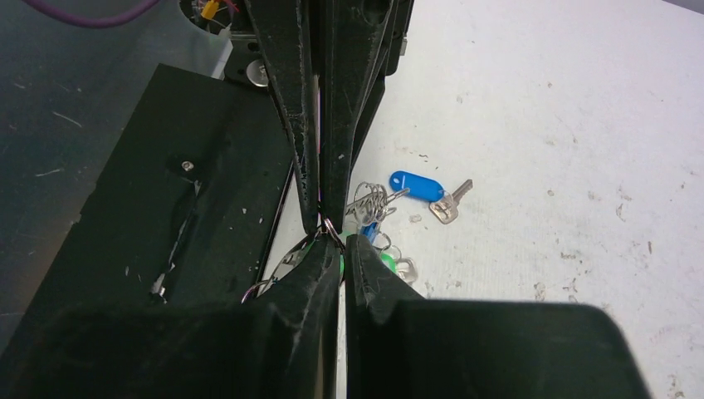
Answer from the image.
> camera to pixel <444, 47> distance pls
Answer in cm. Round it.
39 centimetres or so.
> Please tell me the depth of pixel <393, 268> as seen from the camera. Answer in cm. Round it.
Maybe 29 centimetres.
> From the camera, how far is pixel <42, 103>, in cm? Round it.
Somewhere near 28 centimetres.
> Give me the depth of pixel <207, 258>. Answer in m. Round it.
0.26 metres from the camera.
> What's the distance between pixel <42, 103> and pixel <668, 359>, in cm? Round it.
approx 56 centimetres
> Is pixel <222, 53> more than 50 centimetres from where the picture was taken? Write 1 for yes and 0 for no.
0
